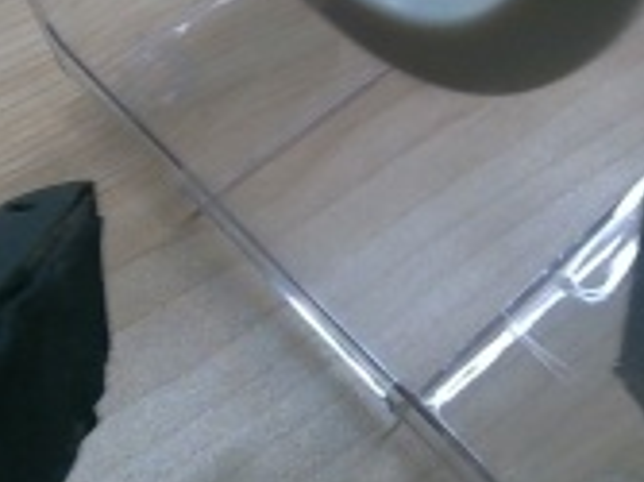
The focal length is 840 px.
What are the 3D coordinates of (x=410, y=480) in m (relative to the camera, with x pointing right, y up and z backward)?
(0.015, -0.040, -0.139)

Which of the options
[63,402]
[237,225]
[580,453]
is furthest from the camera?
[237,225]

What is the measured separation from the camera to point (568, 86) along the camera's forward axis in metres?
0.176

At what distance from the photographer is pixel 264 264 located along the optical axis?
6.27 inches

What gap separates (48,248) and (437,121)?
10.2 cm

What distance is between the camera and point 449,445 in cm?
14.2

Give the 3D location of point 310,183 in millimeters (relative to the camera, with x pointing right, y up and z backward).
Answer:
(-2, 11, -167)

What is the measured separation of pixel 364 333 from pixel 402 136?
44 mm

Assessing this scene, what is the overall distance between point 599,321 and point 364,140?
0.190ft

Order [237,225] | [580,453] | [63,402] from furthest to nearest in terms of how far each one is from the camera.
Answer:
1. [237,225]
2. [580,453]
3. [63,402]

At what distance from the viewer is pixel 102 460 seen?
143 mm

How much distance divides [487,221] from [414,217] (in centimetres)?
1.4

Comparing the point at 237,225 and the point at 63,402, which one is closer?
the point at 63,402

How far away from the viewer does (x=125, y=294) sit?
15.8 centimetres

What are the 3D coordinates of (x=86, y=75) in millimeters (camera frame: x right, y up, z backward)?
(-51, 36, -182)

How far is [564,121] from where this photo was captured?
172 mm

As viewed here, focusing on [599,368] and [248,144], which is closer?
[599,368]

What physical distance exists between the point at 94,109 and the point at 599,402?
0.383 ft

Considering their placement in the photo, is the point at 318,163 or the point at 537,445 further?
the point at 318,163

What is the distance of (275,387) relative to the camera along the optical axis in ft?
0.485

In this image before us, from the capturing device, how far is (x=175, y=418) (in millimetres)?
146

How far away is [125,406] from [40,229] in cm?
6.4

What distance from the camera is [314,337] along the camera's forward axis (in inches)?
5.98
